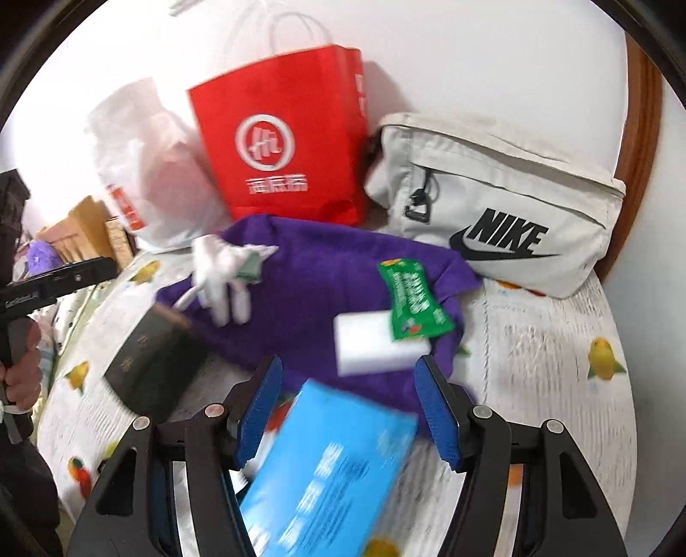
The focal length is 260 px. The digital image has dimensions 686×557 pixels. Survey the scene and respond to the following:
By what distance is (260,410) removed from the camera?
0.260 ft

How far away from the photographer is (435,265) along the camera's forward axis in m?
0.299

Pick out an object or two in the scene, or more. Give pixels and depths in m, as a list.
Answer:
- white sponge block [377, 343]: 0.225 m
- purple cloth [317, 291]: 0.317 m
- pale grey Nike pouch [497, 206]: 0.242 m
- light blue pack [330, 467]: 0.140 m
- green sachet [412, 300]: 0.254 m

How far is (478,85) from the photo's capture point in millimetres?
269

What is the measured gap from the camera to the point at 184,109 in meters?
0.359

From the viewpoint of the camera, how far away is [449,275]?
10.97 inches

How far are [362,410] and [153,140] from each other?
17.54 inches

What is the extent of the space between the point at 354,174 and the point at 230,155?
186 mm

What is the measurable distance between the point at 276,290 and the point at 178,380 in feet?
0.543

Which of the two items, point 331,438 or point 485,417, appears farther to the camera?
point 331,438

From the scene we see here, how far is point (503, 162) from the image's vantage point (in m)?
0.225

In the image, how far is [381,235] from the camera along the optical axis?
32.9 cm

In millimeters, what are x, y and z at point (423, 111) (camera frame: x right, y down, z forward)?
(115, -278, 326)

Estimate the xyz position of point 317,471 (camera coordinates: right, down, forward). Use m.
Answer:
(-0.020, 0.114, 0.139)

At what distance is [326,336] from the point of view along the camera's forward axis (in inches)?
10.64

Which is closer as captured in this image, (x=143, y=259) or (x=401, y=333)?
(x=401, y=333)

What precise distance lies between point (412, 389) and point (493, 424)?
0.538 ft

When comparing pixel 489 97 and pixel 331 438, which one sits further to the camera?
pixel 489 97
